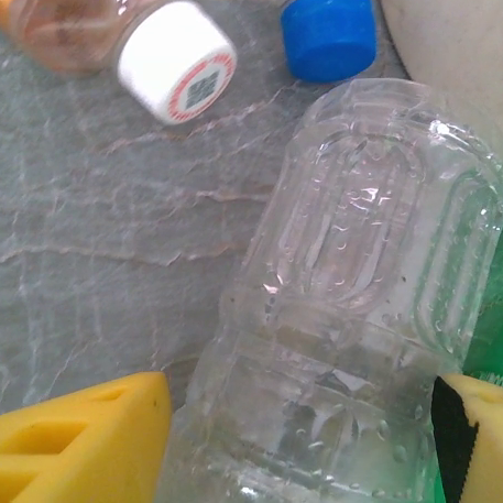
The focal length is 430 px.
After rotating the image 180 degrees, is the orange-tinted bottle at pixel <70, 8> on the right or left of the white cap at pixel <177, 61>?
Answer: Right
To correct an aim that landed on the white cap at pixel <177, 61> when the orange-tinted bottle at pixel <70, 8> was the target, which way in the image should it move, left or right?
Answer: Left
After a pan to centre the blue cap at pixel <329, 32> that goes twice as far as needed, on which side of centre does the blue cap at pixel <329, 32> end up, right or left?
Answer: Left
